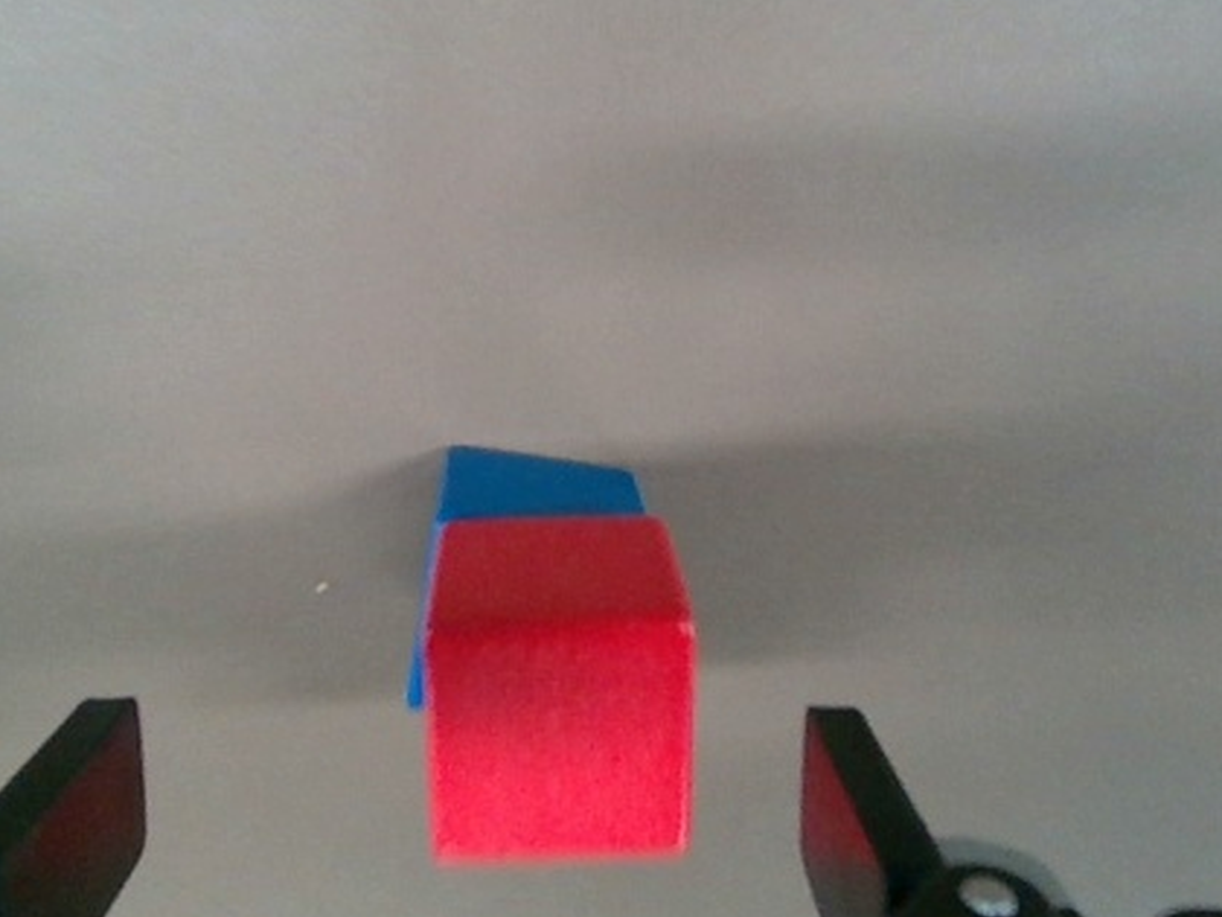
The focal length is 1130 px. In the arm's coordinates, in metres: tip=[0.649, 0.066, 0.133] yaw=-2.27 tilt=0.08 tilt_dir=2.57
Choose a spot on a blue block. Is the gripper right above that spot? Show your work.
Blue block: pixel (533, 487)
Where the gripper would land: (497, 596)
Error right in the image ≈ 0.007 m
Error up in the image ≈ -0.002 m
Image right, in the arm's axes = (cos(yaw), sin(yaw)) = (cos(-2.27), sin(-2.27)) = (-0.644, -0.765)
Image up, in the arm's axes = (-sin(yaw), cos(yaw)) = (0.765, -0.644)
Move = error right · image right + error up · image up = 0.007 · (-0.644, -0.765) + (-0.002) · (0.765, -0.644) = (-0.006, -0.004) m
New position = tip + move = (0.649, 0.066) + (-0.006, -0.004) = (0.643, 0.062) m
Distance to move = √((-0.006)² + (-0.004)²) = 0.007 m
Lined up (within 0.02 m)? 0.007 < 0.02, so yes
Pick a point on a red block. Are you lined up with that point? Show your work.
Red block: pixel (560, 729)
Where the gripper would land: (497, 596)
Error right in the image ≈ 0.011 m
Error up in the image ≈ -0.021 m
Image right, in the arm's axes = (cos(yaw), sin(yaw)) = (cos(-2.27), sin(-2.27)) = (-0.644, -0.765)
Image up, in the arm's axes = (-sin(yaw), cos(yaw)) = (0.765, -0.644)
Move = error right · image right + error up · image up = 0.011 · (-0.644, -0.765) + (-0.021) · (0.765, -0.644) = (-0.023, 0.005) m
New position = tip + move = (0.649, 0.066) + (-0.023, 0.005) = (0.626, 0.071) m
Distance to move = √((-0.023)² + 0.005²) = 0.024 m
Lined up (within 0.02 m)? 0.024 ≥ 0.02, so no
